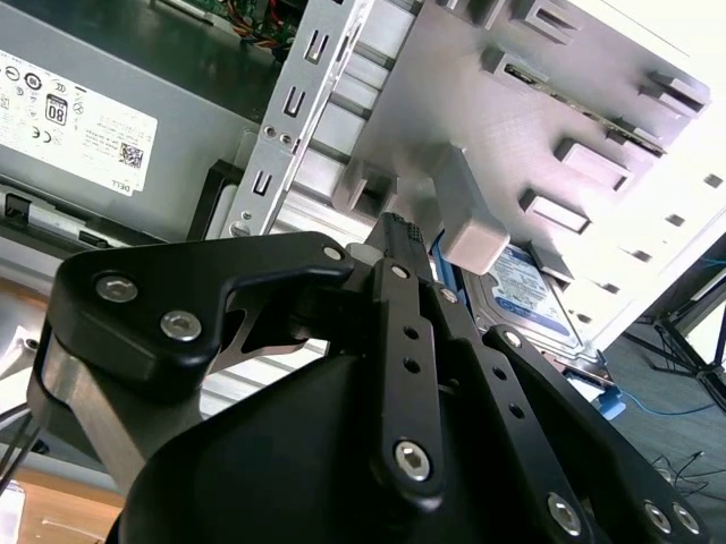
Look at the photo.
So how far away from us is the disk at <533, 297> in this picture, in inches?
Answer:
12.4 in or so.
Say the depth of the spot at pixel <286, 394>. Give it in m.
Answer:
0.076 m from the camera.
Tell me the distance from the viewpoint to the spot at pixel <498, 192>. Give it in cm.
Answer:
Close to 36.6 cm.
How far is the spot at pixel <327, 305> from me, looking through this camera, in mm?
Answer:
Roughly 110 mm from the viewpoint.
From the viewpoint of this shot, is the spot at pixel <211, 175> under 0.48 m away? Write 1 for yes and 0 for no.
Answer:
1
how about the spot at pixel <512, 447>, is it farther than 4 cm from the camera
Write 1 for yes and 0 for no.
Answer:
1
